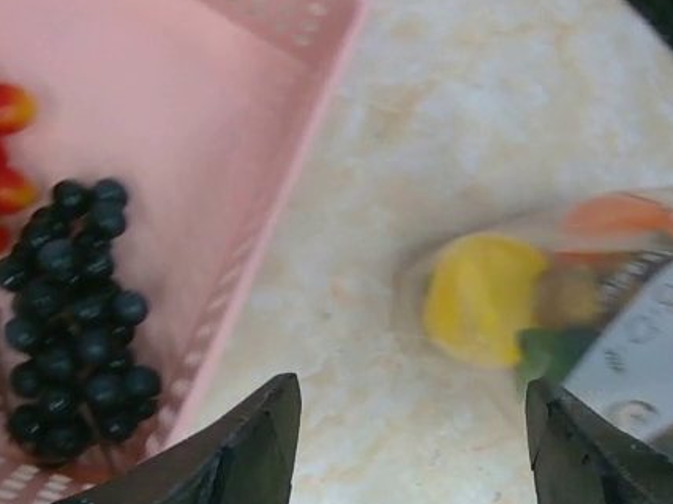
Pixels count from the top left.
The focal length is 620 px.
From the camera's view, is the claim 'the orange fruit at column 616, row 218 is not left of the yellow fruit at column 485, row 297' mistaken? no
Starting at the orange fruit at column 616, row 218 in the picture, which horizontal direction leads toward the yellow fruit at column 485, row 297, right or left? left
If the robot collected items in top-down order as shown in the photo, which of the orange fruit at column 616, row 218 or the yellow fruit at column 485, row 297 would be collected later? the yellow fruit
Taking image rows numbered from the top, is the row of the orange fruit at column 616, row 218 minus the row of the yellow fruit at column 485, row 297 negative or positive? negative
